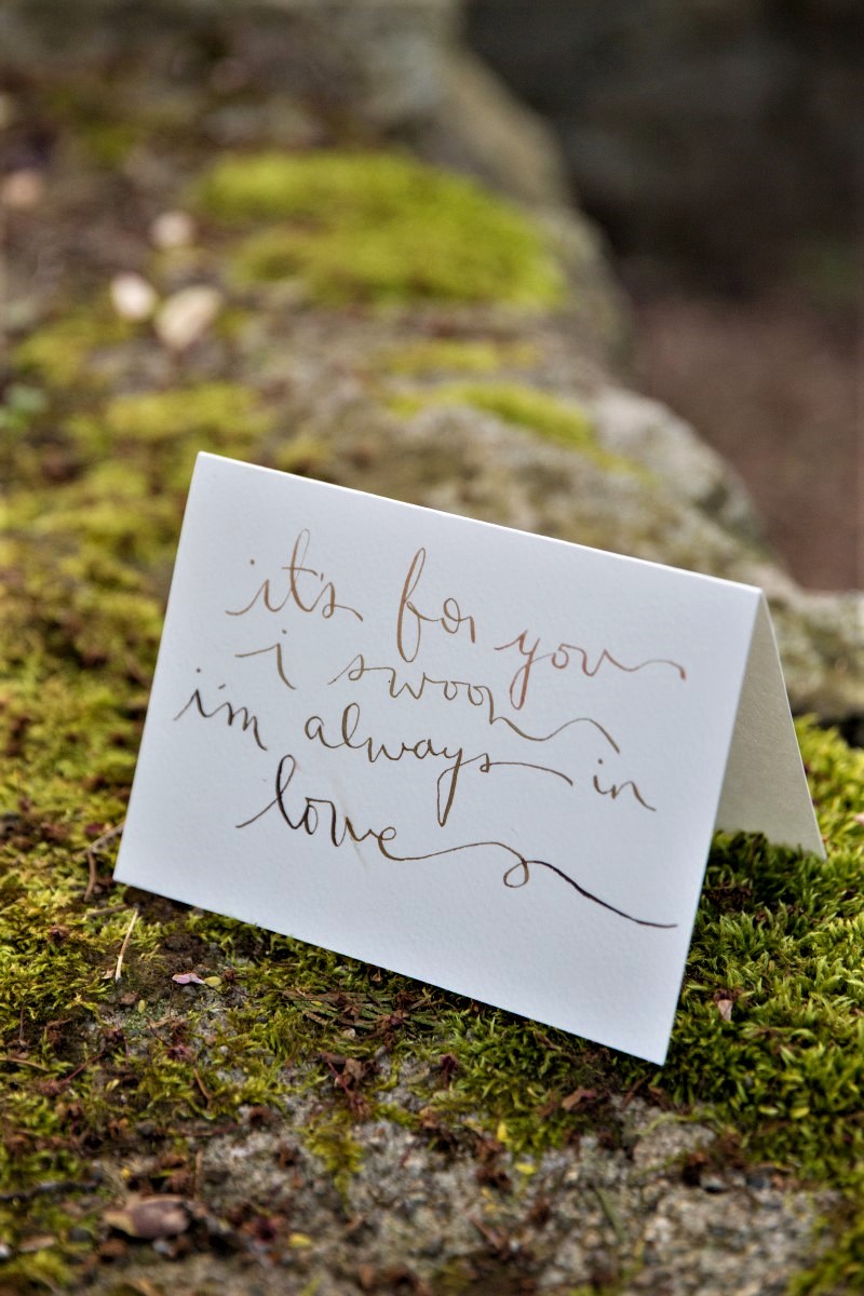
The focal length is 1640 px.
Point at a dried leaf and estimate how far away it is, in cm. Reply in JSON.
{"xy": [149, 1217], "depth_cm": 34.0}
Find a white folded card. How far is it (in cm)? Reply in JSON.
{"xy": [457, 745], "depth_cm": 38.5}
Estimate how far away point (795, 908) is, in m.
0.392
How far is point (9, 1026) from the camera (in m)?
0.372
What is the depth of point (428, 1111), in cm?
35.9
